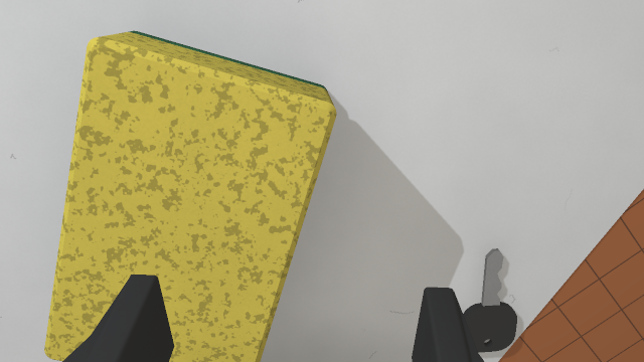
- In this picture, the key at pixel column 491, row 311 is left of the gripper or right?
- right
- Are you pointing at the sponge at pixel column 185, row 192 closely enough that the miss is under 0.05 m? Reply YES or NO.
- YES
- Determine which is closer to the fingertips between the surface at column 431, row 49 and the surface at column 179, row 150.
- the surface at column 179, row 150
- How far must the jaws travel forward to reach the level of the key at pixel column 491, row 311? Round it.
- around 0.06 m
